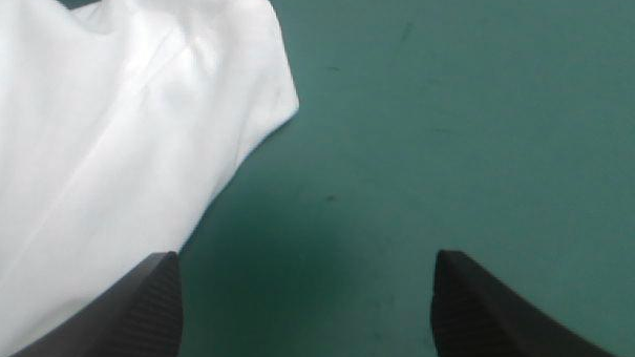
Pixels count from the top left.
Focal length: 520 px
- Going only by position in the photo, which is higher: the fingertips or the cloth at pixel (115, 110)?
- The cloth at pixel (115, 110).
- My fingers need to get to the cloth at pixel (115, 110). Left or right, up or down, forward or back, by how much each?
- Left: 7.6 cm, up: 1.4 cm, forward: 10.0 cm.
